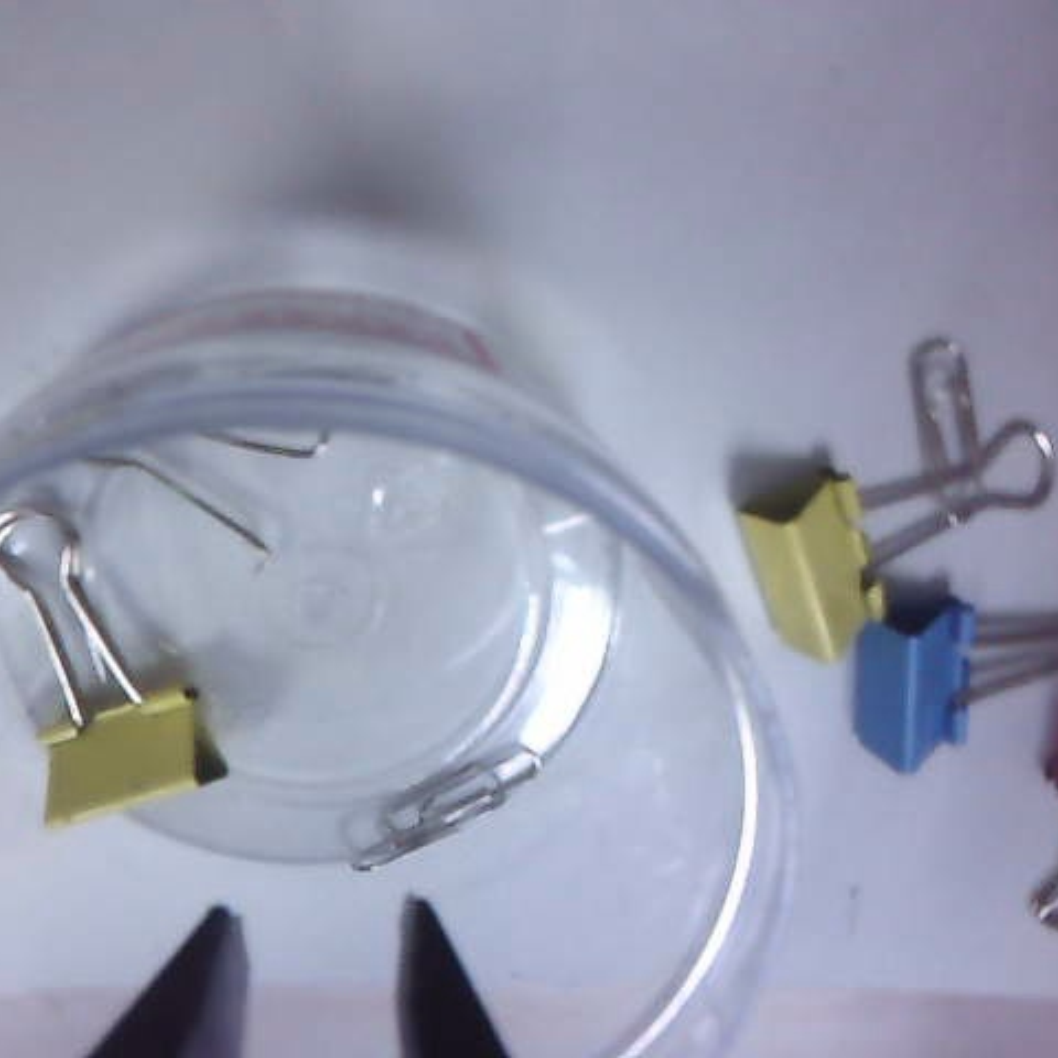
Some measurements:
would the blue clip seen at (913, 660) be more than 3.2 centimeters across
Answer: no
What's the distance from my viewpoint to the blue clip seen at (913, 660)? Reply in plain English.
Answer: The distance from the camera to the blue clip seen at (913, 660) comes out to 15.5 centimeters.
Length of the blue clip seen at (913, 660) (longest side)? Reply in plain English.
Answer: The longest visible dimension of the blue clip seen at (913, 660) is 2.7 centimeters.
